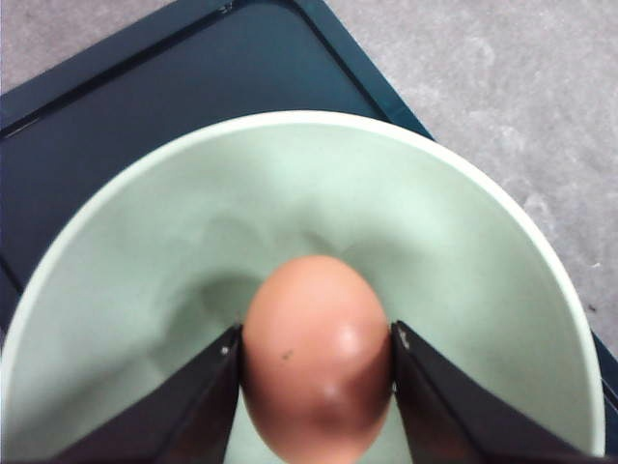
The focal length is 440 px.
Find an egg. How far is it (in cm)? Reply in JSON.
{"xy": [316, 337], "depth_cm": 10.8}
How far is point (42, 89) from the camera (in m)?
0.163
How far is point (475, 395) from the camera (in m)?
0.087
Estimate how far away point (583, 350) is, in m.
0.106
